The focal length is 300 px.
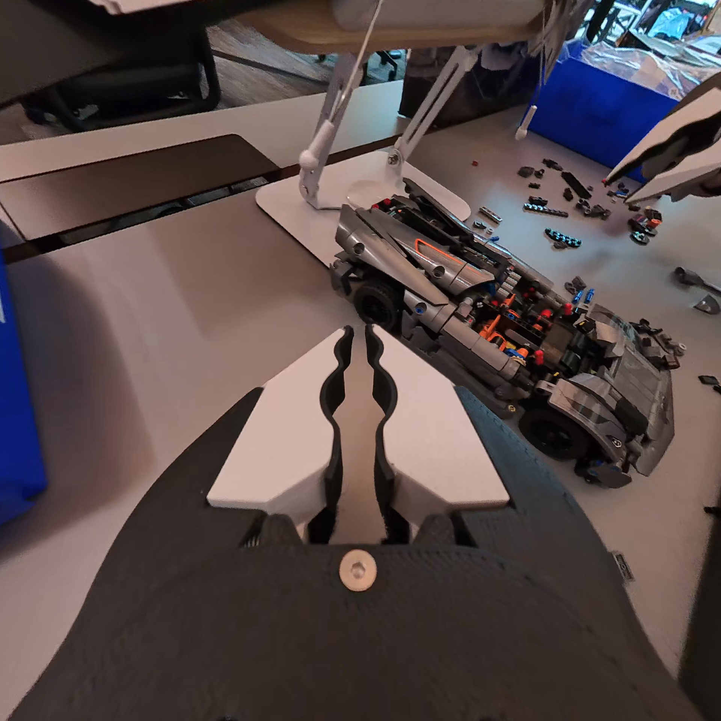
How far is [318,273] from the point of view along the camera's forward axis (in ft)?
0.943

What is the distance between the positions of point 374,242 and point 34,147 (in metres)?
0.388

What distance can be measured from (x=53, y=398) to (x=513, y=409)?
310 mm

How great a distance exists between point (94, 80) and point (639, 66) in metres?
1.219

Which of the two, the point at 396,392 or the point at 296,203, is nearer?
the point at 396,392

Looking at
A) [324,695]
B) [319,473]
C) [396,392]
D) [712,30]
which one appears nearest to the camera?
[324,695]

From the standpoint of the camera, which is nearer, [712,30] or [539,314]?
[539,314]

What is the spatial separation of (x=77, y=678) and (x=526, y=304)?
284 mm

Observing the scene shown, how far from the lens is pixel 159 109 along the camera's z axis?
978mm

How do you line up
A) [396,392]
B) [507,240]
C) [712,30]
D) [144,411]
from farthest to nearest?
[712,30]
[507,240]
[144,411]
[396,392]

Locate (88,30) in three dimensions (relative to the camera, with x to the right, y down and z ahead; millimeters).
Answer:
(-100, -122, 112)

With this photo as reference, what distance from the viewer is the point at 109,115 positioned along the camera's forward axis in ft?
2.933

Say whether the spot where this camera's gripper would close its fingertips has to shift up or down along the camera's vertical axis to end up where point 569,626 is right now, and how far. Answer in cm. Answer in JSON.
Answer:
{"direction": "down", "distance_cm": 5.3}

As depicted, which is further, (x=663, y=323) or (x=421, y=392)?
(x=663, y=323)

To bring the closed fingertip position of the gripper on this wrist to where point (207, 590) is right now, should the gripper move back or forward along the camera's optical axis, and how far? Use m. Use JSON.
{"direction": "back", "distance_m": 0.105}

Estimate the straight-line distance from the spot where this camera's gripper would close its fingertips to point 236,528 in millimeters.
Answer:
107

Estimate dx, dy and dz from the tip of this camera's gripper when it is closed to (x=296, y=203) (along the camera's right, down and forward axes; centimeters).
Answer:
(-7.1, -15.6, 17.9)

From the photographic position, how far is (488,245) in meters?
0.234

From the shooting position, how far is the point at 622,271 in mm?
372

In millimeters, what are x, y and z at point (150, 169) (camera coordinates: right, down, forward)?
(-228, -207, 328)

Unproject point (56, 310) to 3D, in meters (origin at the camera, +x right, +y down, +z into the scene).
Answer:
(-0.225, -0.037, 0.224)

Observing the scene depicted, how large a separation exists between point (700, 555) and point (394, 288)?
0.280 m

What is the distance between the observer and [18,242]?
251 mm

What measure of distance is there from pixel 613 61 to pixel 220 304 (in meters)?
0.692

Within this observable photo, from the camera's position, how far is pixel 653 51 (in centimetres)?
122.3

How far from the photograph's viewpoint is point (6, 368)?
0.176 metres

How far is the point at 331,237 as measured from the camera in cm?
31.1
